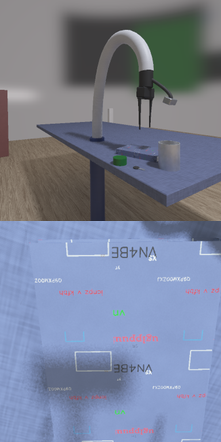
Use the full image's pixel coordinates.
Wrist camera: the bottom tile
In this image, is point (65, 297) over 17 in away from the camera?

no

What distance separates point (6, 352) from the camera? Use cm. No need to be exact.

24 cm

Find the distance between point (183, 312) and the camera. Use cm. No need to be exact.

20 cm

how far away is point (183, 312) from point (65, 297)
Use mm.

82 mm

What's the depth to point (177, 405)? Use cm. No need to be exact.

23 cm

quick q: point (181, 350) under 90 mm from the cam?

no

